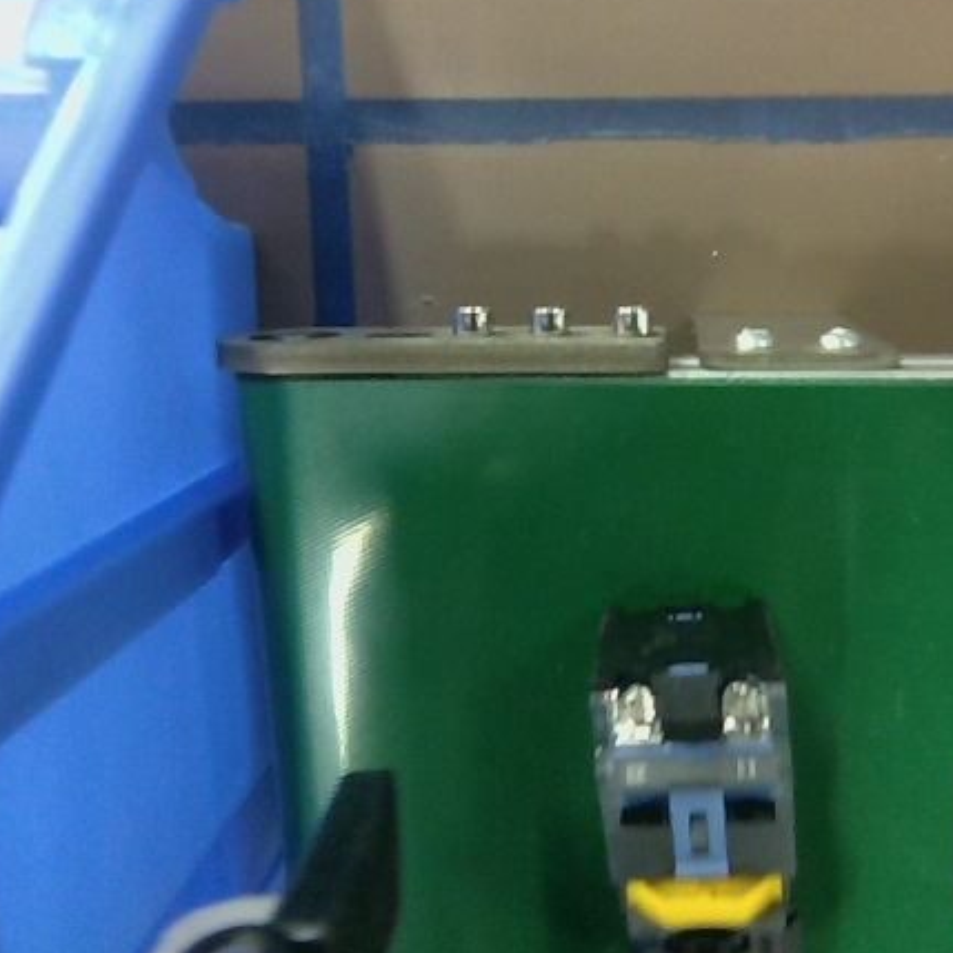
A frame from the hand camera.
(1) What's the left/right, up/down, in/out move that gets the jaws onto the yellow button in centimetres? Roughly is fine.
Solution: 1 centimetre to the right, 3 centimetres down, 2 centimetres forward
